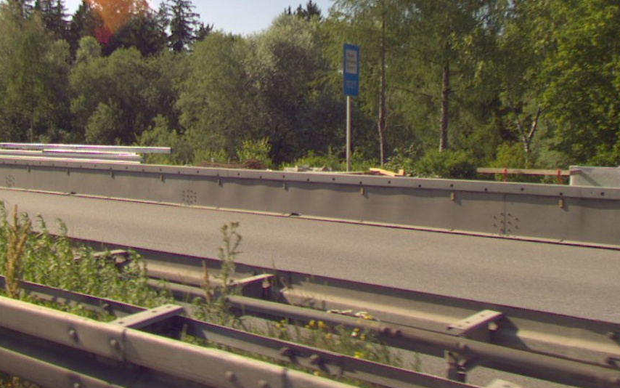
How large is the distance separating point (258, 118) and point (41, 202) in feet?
87.3

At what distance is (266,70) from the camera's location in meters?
40.4

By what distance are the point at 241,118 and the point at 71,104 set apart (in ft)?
50.2

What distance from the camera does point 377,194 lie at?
39.3 ft

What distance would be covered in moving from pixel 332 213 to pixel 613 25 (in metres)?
9.61

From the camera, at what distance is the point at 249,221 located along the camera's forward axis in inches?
480

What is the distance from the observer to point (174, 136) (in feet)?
151

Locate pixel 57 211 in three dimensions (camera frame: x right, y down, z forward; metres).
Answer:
(-4.73, 0.36, 13.17)

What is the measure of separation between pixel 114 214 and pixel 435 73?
14821 mm

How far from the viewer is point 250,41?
4540 cm

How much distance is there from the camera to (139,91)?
49808 millimetres

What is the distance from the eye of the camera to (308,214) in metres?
12.7

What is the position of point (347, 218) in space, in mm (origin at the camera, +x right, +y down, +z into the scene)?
(567, 374, 12229)

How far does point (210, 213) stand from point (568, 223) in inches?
227

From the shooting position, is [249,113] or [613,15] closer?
[613,15]

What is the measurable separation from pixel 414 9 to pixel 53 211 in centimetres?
1433

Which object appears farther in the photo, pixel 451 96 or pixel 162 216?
pixel 451 96

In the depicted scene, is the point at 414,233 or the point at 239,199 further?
the point at 239,199

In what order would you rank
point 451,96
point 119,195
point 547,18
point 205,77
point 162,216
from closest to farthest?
point 162,216 < point 119,195 < point 547,18 < point 451,96 < point 205,77

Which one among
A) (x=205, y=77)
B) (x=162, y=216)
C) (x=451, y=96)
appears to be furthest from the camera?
(x=205, y=77)

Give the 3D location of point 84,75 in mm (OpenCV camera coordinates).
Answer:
(-16252, -8161, 50227)

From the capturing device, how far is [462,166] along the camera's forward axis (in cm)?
1932

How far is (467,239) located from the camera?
10838 millimetres
